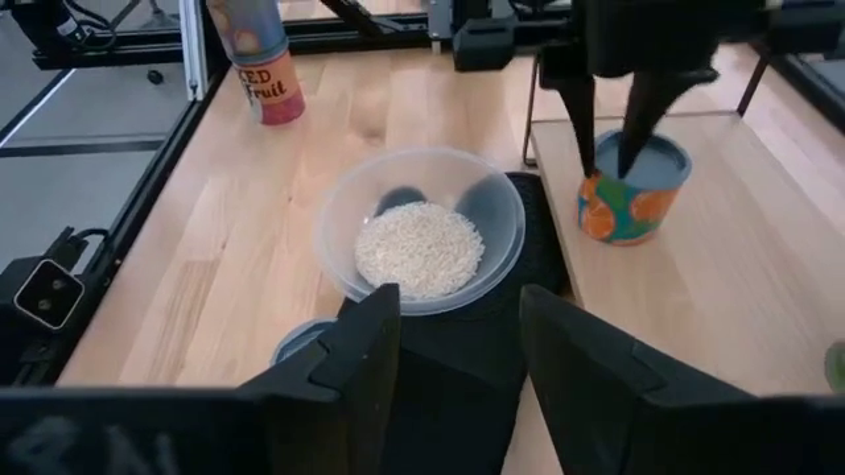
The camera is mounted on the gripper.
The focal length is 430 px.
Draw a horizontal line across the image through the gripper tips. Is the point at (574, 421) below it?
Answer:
Yes.
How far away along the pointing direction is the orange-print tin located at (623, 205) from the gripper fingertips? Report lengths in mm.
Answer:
181 millimetres more.
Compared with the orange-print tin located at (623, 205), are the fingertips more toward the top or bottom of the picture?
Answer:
The fingertips are nearer the bottom of the picture than the orange-print tin located at (623, 205).
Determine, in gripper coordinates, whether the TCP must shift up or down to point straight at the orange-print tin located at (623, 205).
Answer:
You'd move down.
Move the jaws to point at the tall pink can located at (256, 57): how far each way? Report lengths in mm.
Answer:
Approximately 186 millimetres left and 75 millimetres up.
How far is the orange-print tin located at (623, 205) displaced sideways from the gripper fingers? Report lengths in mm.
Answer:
Around 126 millimetres right.
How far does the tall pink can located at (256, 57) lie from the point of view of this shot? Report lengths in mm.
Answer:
The depth is 453 millimetres.
